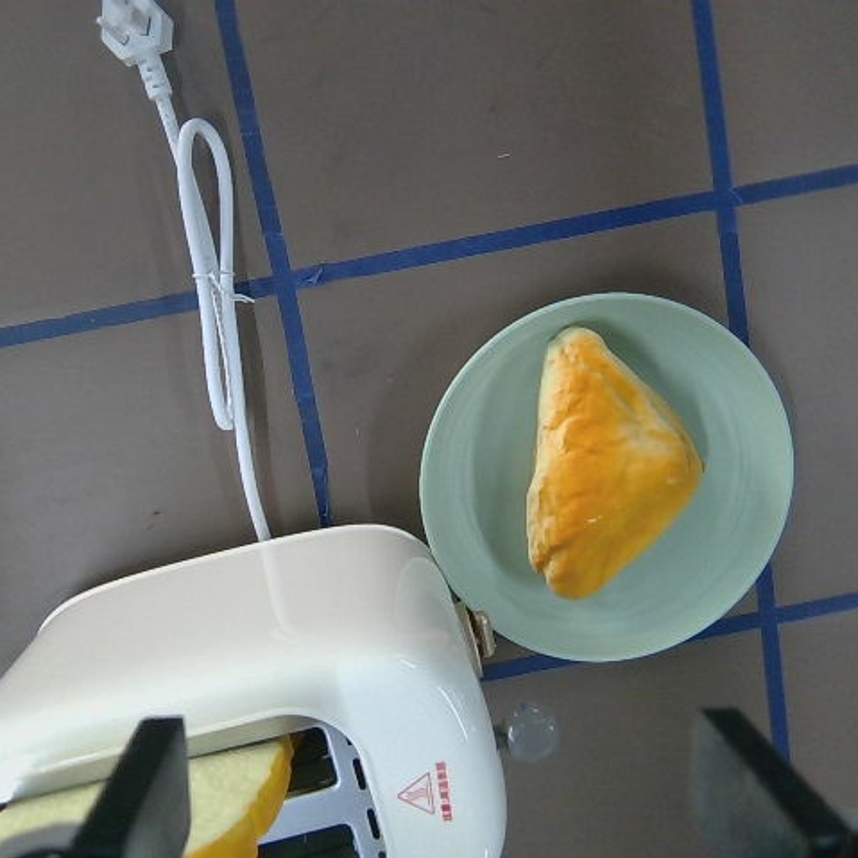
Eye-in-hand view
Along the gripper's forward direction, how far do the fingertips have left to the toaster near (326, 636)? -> 161 mm
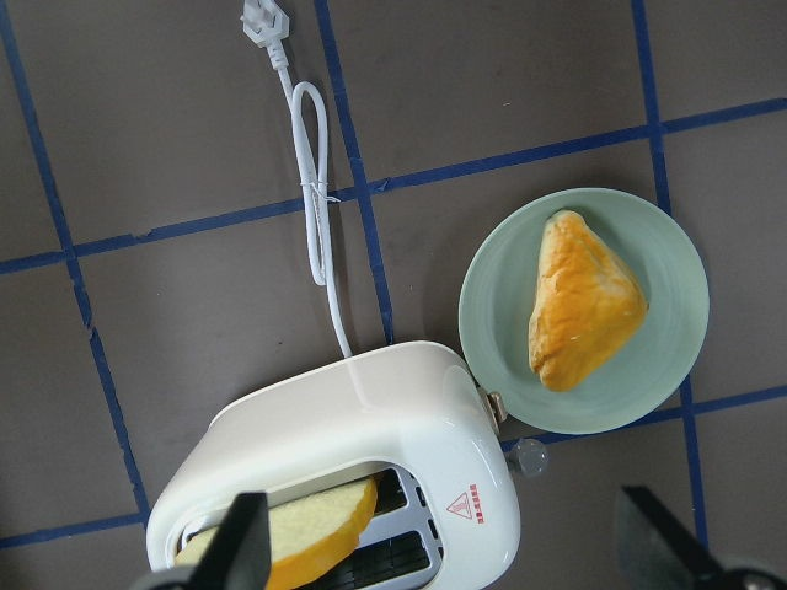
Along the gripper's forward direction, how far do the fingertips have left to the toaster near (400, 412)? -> 176 mm
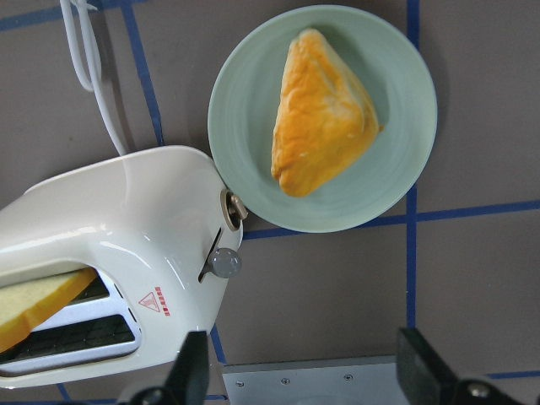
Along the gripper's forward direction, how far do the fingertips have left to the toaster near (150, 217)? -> 107 mm
